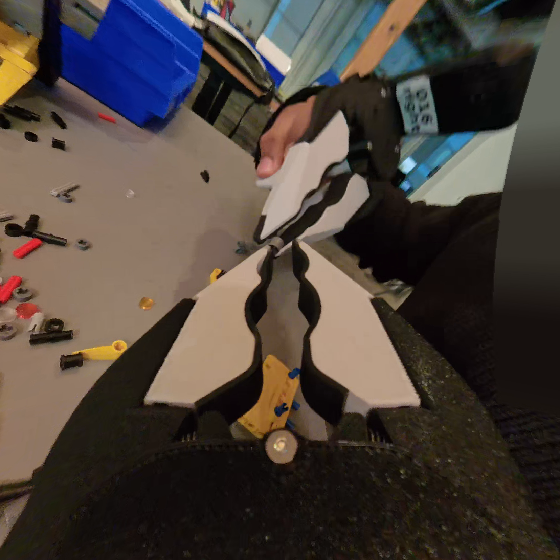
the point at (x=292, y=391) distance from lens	203 mm
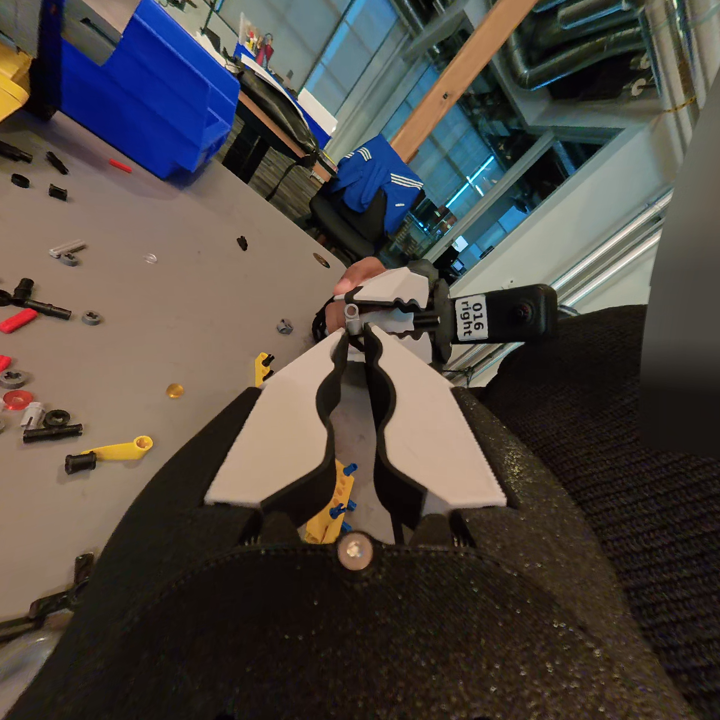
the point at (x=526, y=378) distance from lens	272 mm
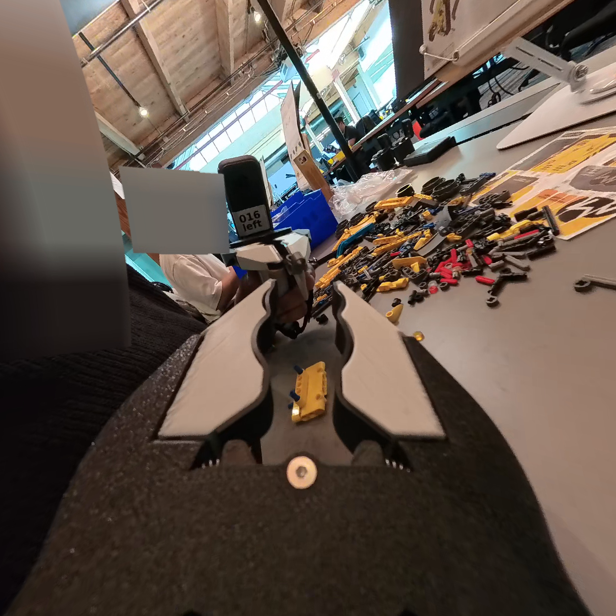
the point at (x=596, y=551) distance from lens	87 mm
